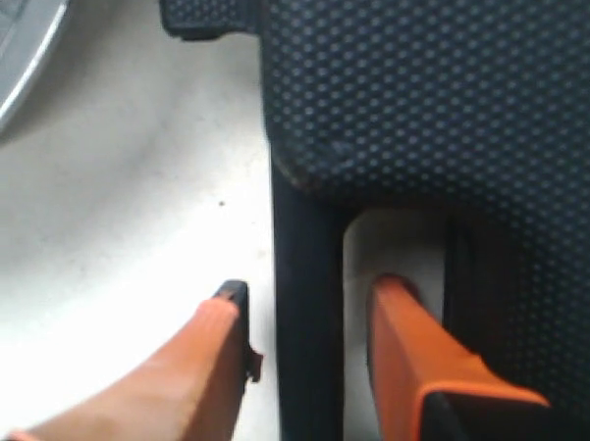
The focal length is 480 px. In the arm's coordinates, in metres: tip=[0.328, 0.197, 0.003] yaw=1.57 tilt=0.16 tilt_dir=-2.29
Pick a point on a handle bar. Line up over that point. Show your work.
Handle bar: pixel (306, 362)
Spot straight below the gripper: (310, 314)
Offset right in the image ≈ 0.000 m
Offset up in the image ≈ -0.006 m
Image right, in the arm's axes = (cos(yaw), sin(yaw)) = (cos(1.57), sin(1.57)) = (0.001, 1.000)
Image up, in the arm's axes = (-sin(yaw), cos(yaw)) = (-1.000, 0.001)
Move = offset right * image right + offset up * image up = 0.000 * (0.001, 1.000) + (-0.006) * (-1.000, 0.001) = (0.006, 0.000) m
New position = tip + move = (0.328, 0.197) + (0.006, 0.000) = (0.334, 0.197) m
Length of the move = sqrt(0.006^2 + 0.000^2) = 0.006 m
Lined up already (within 0.02 m)? 0.006 < 0.02, so yes
